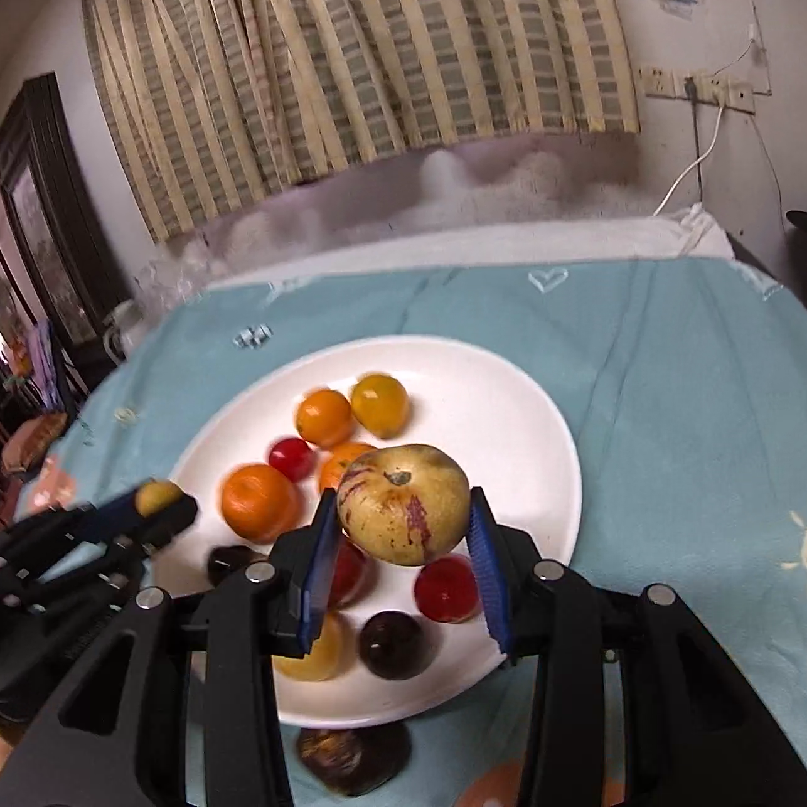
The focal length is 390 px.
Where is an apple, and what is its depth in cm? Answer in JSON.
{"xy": [402, 499], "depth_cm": 10.2}
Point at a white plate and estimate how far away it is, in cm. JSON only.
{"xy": [479, 408], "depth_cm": 23.9}
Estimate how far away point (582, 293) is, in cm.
31.7
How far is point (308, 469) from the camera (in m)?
0.24
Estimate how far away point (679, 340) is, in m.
0.23
